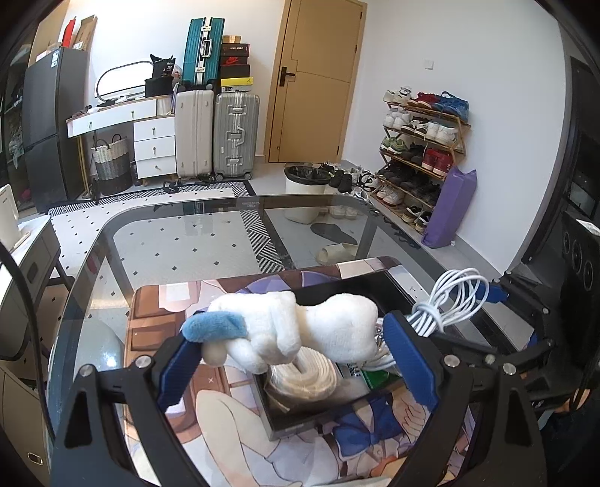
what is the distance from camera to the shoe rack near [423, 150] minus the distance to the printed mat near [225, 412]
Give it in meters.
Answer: 1.24 m
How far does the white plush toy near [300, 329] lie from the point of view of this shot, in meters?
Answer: 0.11 m
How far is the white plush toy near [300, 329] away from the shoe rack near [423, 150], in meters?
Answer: 1.77 m
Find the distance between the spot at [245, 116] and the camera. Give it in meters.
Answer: 1.52 m
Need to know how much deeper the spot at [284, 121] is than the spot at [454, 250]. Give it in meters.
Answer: 0.73 m
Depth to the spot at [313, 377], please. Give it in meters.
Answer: 0.16 m
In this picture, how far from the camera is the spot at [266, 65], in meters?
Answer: 1.67 m
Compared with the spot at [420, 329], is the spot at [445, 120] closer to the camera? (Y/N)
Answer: N
